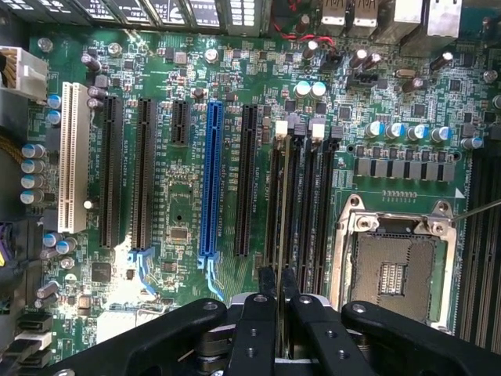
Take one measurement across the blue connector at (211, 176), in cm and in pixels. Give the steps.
Physical size ≈ 9.1 cm
Edges: (207, 257), (216, 100)
Size in pixels = √((216 − 207)² + (257 − 100)²) = 157 px
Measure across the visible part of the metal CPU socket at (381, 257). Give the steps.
Physical size ≈ 7.5 cm
Edges: (335, 253), (452, 265)
Size in pixels = √((452 − 335)² + (265 − 253)²) = 118 px
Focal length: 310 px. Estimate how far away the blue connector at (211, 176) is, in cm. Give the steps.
Distance = focal length × physical size / size in pixels = 310 × 9.1 / 157 = 18.0 cm
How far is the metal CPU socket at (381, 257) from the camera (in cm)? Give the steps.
Distance = focal length × physical size / size in pixels = 310 × 7.5 / 118 = 19.7 cm
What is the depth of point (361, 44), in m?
0.183
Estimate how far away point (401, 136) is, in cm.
18.7
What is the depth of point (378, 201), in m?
0.189
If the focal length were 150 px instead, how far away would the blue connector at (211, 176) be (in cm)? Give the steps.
Distance = focal length × physical size / size in pixels = 150 × 9.1 / 157 = 8.7 cm
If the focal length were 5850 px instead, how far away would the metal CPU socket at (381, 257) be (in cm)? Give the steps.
Distance = focal length × physical size / size in pixels = 5850 × 7.5 / 118 = 371.8 cm
